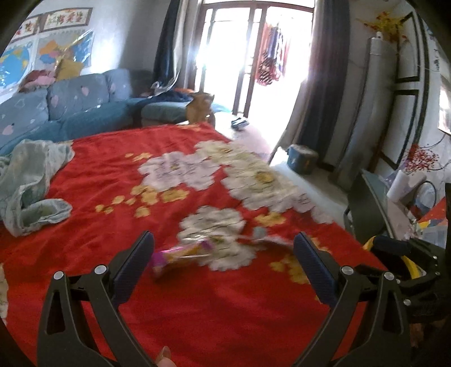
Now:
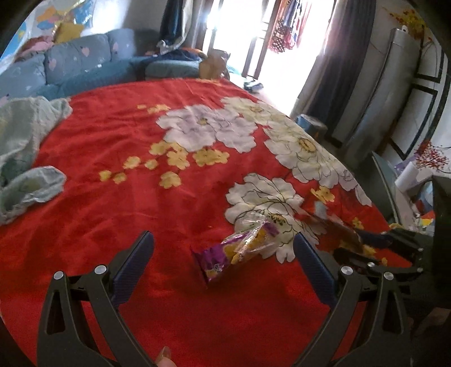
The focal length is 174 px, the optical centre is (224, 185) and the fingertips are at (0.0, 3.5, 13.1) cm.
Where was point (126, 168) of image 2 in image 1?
[113, 204]
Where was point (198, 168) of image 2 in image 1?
[163, 204]
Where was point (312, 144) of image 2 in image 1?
[270, 176]
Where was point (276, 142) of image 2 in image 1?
[233, 179]
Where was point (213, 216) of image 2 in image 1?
[168, 237]
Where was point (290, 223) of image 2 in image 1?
[229, 242]
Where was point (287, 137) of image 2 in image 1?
[246, 173]
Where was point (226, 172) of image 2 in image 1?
[183, 206]
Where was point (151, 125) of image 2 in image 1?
[134, 171]
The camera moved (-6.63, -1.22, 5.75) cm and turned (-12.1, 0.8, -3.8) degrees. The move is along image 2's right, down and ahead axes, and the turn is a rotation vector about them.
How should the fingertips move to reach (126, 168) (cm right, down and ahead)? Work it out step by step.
In image 1: (113, 204)
Lens distortion: too large to triangulate
Depth ≈ 16.5 cm
Right of the camera ≈ -10.6 cm
Down from the camera ≈ -1.8 cm
From the fingertips = (right, down, depth) - fingertips = (-10.6, -1.8, 16.5) - (0.0, 3.5, 13.1) = (-10.6, -5.3, 3.4) cm
Between the fingers? no
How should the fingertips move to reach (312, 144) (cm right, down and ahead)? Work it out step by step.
In image 1: (270, 176)
Lens distortion: too large to triangulate
Depth ≈ 28.5 cm
Right of the camera ≈ 16.3 cm
Down from the camera ≈ -7.5 cm
From the fingertips = (right, down, depth) - fingertips = (16.3, -7.5, 28.5) - (0.0, 3.5, 13.1) = (16.3, -11.0, 15.4) cm
Between the fingers? no
